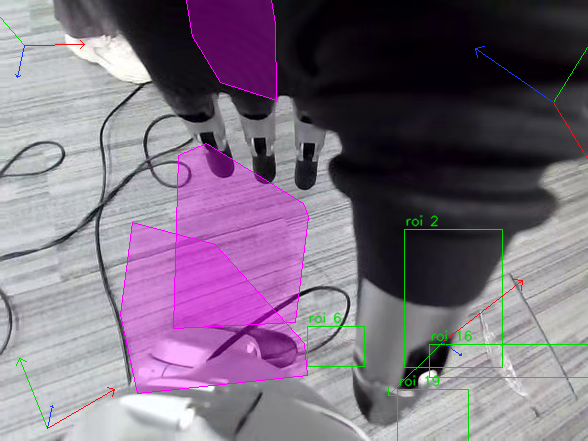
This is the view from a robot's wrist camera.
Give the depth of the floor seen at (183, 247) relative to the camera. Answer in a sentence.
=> The floor seen at (183, 247) appears at a camera distance of 58.0 centimeters.
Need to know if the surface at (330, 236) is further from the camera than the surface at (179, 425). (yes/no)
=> Yes
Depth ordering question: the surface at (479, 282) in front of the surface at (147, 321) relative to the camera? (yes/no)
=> Yes
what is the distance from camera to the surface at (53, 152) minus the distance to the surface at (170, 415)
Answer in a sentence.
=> The additional distance from the camera to the surface at (53, 152), beyond the surface at (170, 415), is 46.8 centimeters.
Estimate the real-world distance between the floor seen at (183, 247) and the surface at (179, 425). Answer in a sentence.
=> Between the floor seen at (183, 247) and the surface at (179, 425), the distance is 47.7 centimeters.
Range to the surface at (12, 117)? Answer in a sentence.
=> Along the camera's viewing axis, the surface at (12, 117) is 63.2 centimeters out.
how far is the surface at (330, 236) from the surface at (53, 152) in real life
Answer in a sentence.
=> In the real scene, the surface at (53, 152) and the surface at (330, 236) are separated by 65.4 centimeters, point to point.
